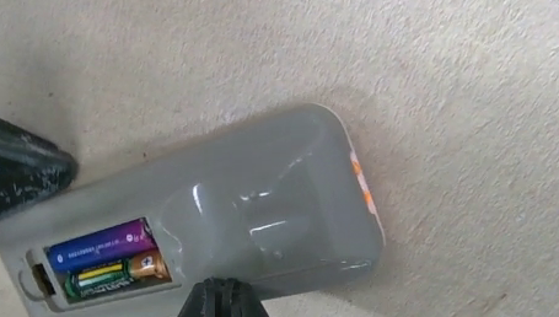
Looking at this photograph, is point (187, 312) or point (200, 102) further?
point (200, 102)

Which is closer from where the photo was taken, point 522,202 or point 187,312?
point 187,312

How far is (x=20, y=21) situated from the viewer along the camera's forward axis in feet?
0.567

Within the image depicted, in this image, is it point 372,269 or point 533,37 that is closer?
point 533,37

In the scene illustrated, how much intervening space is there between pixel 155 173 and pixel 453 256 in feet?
0.282

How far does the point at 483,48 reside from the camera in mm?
131

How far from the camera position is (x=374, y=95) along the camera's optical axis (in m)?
0.142

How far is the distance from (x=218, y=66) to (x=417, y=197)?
66 millimetres

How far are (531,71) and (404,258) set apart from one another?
5.7 cm

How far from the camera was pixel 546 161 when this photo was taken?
133 millimetres

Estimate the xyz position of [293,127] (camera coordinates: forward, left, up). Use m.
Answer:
(0.143, -0.003, 0.008)

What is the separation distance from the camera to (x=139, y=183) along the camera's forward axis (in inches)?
6.10

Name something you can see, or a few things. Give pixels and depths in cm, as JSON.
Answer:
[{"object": "remote control", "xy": [254, 211], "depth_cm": 14.6}, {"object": "batteries", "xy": [97, 257], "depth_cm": 16.1}]

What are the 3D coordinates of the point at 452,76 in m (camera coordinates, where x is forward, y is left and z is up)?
(0.135, -0.041, 0.020)

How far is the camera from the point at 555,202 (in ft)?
0.440

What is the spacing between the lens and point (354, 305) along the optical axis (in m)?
0.159

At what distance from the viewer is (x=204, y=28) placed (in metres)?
0.152

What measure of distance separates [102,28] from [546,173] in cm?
13.0
